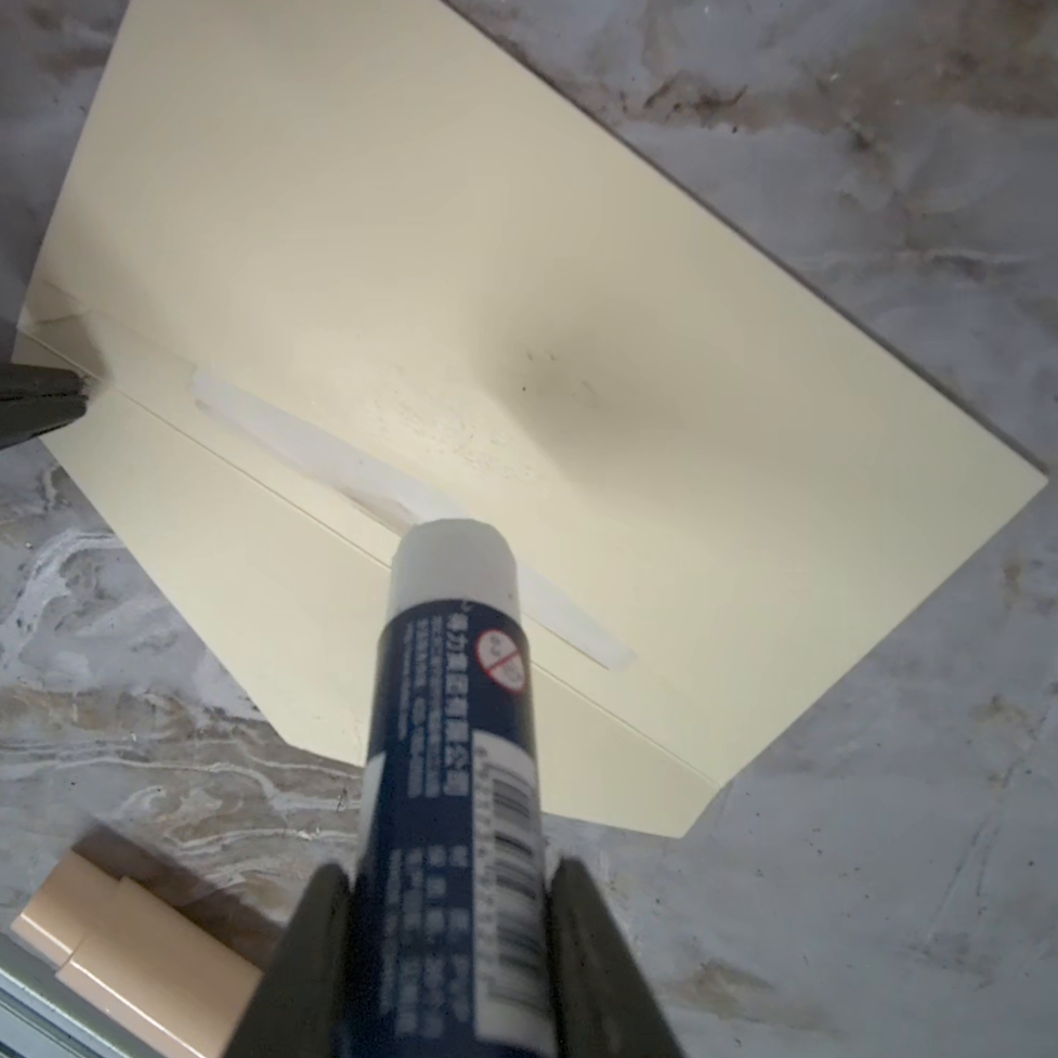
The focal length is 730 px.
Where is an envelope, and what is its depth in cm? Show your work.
Location: (553, 290)
Edges: (77, 145), (803, 713)
Size in pixels = √((803 − 77)² + (713 − 145)²) = 922 px
True size ≈ 22.2 cm
Depth = focal length × true size / size in pixels = 730 × 22.2 / 922 = 17.6 cm
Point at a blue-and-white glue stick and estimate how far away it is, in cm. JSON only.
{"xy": [456, 740], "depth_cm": 9.6}
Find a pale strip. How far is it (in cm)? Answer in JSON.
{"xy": [282, 444], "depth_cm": 18.3}
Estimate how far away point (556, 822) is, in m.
0.22
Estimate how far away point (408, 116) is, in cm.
15.2
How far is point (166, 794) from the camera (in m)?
0.23
